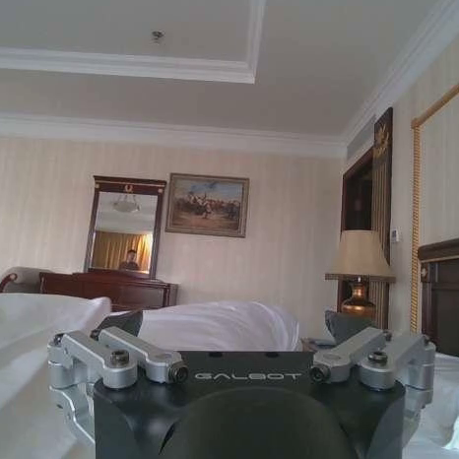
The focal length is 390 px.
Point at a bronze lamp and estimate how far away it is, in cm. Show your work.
Position in the image: (360, 265)
Endpoints: (334, 262), (384, 281)
Span in pixels = √((384 - 334)² + (281 - 262)²) = 53 px
True span ≈ 30.9 cm
Distance from the camera = focal length · true span / span in pixels = 390 · 30.9 / 53 = 227.4 cm
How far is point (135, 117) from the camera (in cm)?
374.0
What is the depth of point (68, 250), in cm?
373.8
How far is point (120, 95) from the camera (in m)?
3.312
